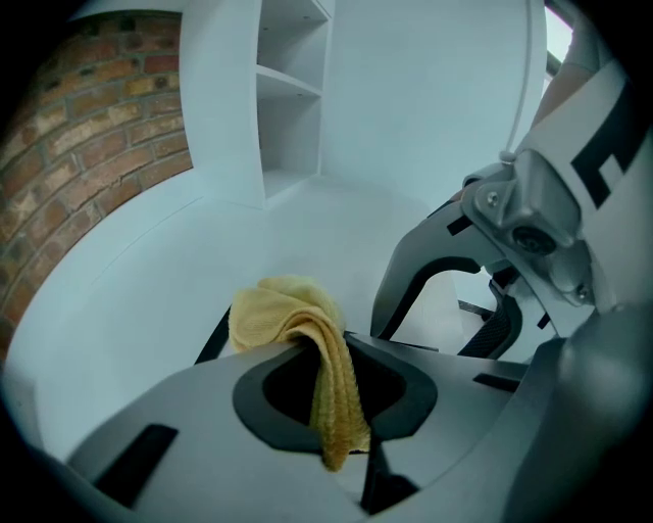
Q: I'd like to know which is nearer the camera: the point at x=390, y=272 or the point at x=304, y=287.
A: Going with the point at x=390, y=272.
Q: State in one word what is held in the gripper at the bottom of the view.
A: Cloth
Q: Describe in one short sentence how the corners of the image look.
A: The corners are dark because of the wide-angle lens's vignetting.
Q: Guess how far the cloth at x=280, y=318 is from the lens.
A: Approximately 108 millimetres.
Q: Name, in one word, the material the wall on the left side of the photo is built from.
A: Brick
